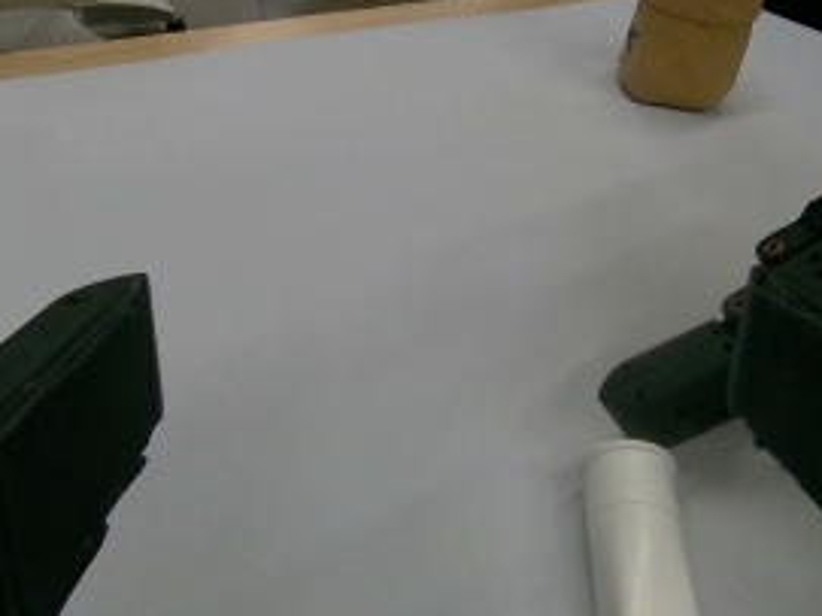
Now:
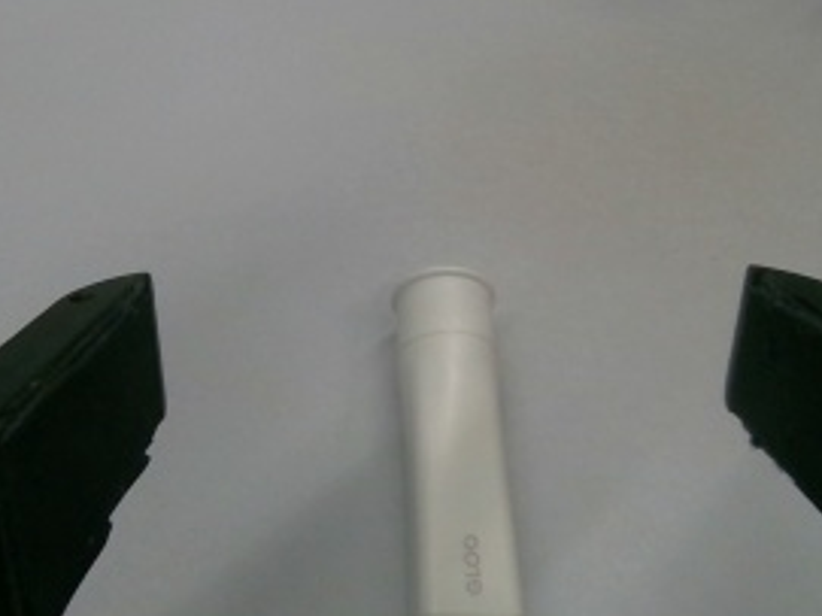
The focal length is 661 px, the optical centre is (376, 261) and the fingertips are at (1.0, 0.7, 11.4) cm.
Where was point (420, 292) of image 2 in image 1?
[609, 462]
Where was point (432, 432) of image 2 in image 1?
[630, 594]
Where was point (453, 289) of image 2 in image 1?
[642, 463]
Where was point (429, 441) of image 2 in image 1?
[628, 602]
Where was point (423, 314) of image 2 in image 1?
[613, 483]
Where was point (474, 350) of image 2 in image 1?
[663, 521]
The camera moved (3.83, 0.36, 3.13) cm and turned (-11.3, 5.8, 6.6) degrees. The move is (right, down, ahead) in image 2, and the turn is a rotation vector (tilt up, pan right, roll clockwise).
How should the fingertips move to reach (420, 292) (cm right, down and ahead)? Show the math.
Match in image 1: (609, 462)
Lens distortion: small
Without the rotation = (609, 462) rotated by (11.3, -5.8, -6.6) degrees = (542, 300)
Parallax in x = 542 − 420 = 122 px
Pixels from centre = 542 − 376 = 166 px
Depth = (focal length × move right − pixels from centre × move ahead) ÷ parallax = (661 × 3.83 − 166 × 3.13) ÷ 122 = (2531.63 − 519.58) ÷ 122 = 2012.05 ÷ 122 = 16.5 cm
Right of the camera = (x − centre x) × depth ÷ focal length = (420 − 376) × 16.5 ÷ 661 = 1.1 cm
Down from the camera = (y − centre y) × depth ÷ focal length = (292 − 261) × 16.5 ÷ 661 = 0.8 cm
From the fingertips = (right, down, depth) − fingertips = (1.1, 0.8, 16.5) − (1.0, 0.7, 11.4) = (0.1, 0.1, 5.1) cm
If I closed now, would that point be between the fingertips? no
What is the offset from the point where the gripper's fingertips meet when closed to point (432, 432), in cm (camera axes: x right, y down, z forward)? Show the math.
Match in image 1: (630, 594)
Lens distortion: small
Without the rotation = (630, 594) rotated by (11.3, -5.8, -6.6) degrees = (567, 412)
Parallax in x = 567 − 432 = 135 px
Pixels from centre = 567 − 376 = 191 px
Depth = (focal length × move right − pixels from centre × move ahead) ÷ parallax = (661 × 3.83 − 191 × 3.13) ÷ 135 = (2531.63 − 597.83) ÷ 135 = 1933.8 ÷ 135 = 14.3 cm
Right of the camera = (x − centre x) × depth ÷ focal length = (432 − 376) × 14.3 ÷ 661 = 1.2 cm
Down from the camera = (y − centre y) × depth ÷ focal length = (432 − 261) × 14.3 ÷ 661 = 3.7 cm
From the fingertips = (right, down, depth) − fingertips = (1.2, 3.7, 14.3) − (1.0, 0.7, 11.4) = (0.2, 3.0, 2.9) cm
If I closed now, would that point be between the fingertips? no
